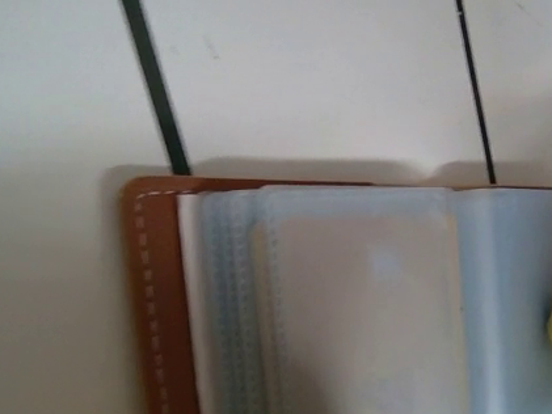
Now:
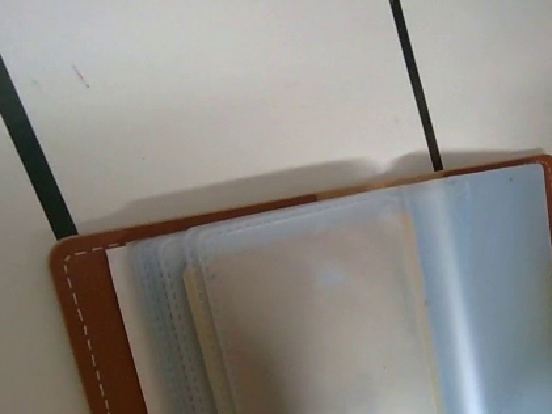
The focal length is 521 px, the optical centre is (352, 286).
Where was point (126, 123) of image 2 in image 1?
[245, 96]
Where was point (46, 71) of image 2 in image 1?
[183, 38]
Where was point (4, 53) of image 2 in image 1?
[149, 16]
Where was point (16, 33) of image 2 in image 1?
out of view
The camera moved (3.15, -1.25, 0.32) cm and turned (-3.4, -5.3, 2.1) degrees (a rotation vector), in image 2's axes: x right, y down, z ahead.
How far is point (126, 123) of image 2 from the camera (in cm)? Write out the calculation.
Same point in image 1: (245, 96)
Lens distortion: small
Without the rotation = (245, 96) rotated by (3.4, 5.3, -2.1) degrees = (285, 67)
Shift in x = 285 - 126 = 159 px
Pixels from centre = 285 - 352 = -67 px
Depth = (focal length * move right - pixels from centre * move ahead) / shift = (521 * 3.15 - (-67) * 0.32) / 159 = (1641.15 - (-21.44)) / 159 = 1662.59 / 159 = 10.5 cm
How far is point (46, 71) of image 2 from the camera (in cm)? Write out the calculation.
Same point in image 1: (183, 38)
Lens distortion: small
Without the rotation = (183, 38) rotated by (3.4, 5.3, -2.1) degrees = (221, 12)
Shift in x = 221 - 46 = 175 px
Pixels from centre = 221 - 352 = -131 px
Depth = (focal length * move right - pixels from centre * move ahead) / shift = (521 * 3.15 - (-131) * 0.32) / 175 = (1641.15 - (-41.92)) / 175 = 1683.07 / 175 = 9.6 cm
